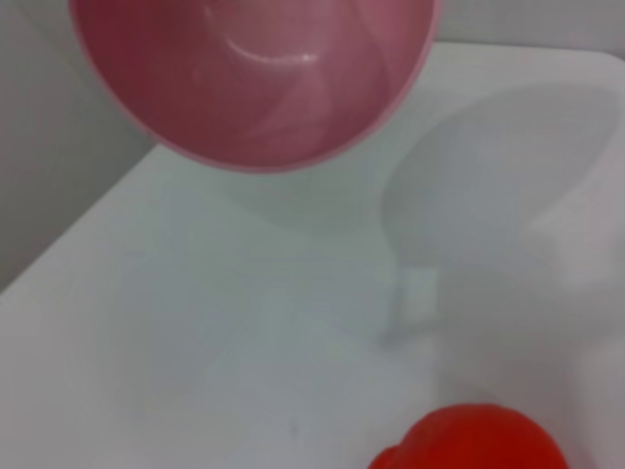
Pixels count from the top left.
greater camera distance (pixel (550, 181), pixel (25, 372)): pixel (25, 372)
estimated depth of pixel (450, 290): 33 centimetres
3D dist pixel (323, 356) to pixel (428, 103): 21 centimetres
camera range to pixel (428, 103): 44 centimetres
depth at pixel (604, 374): 26 centimetres
